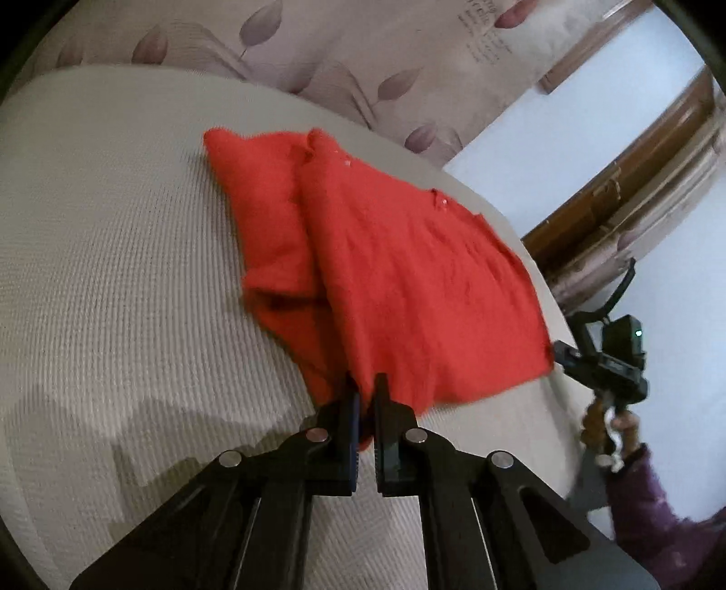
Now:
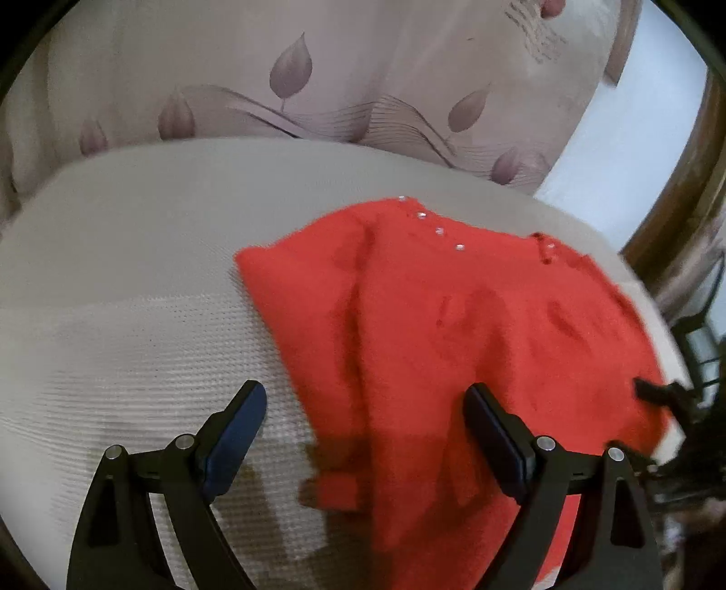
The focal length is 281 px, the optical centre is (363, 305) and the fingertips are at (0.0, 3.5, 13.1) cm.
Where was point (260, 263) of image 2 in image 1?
[223, 142]
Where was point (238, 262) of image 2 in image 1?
[205, 139]
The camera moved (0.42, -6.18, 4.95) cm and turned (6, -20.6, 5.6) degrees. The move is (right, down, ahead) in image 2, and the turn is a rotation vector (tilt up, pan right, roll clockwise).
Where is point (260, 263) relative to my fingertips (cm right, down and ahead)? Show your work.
In image 1: (223, 142)
Lens distortion: too large to triangulate
Depth by eye ≈ 14.7 cm
Right of the camera ≈ -5.8 cm
Down from the camera ≈ -2.3 cm
From the fingertips = (right, down, depth) - fingertips = (-5.8, -2.3, 14.7) - (0.0, 3.5, 13.1) = (-5.8, -5.8, 1.6) cm
Between the fingers? no
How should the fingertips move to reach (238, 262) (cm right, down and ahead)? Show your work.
In image 1: (205, 139)
Lens distortion: too large to triangulate
Depth by eye ≈ 14.7 cm
Right of the camera ≈ -7.1 cm
Down from the camera ≈ -2.5 cm
From the fingertips = (right, down, depth) - fingertips = (-7.1, -2.5, 14.7) - (0.0, 3.5, 13.1) = (-7.1, -6.0, 1.6) cm
Between the fingers? no
